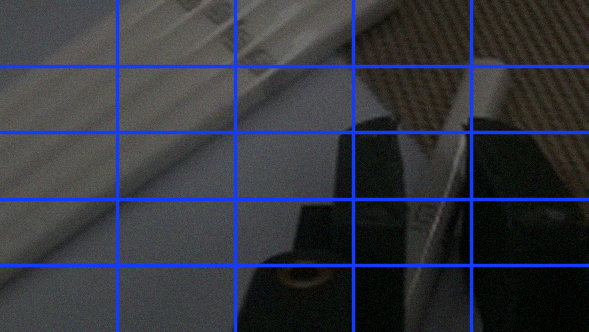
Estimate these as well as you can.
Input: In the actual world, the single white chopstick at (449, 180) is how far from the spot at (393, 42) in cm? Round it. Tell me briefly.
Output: Close to 4 cm.
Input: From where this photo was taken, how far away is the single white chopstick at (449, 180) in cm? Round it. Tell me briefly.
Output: Maybe 9 cm.
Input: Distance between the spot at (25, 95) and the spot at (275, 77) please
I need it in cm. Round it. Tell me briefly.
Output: That's roughly 5 cm.
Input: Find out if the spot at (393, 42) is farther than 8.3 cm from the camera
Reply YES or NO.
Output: YES.
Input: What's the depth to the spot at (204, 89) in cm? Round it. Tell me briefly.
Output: I'd say 12 cm.
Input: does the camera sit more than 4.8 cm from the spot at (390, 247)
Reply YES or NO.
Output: YES.
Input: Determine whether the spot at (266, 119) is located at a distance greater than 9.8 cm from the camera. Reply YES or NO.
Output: YES.
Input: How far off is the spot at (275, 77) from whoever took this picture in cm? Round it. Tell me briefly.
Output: Looks like 12 cm.
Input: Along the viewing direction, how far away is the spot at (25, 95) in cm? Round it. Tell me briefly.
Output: Roughly 13 cm from the viewpoint.
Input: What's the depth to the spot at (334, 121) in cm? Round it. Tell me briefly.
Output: Estimated at 12 cm.
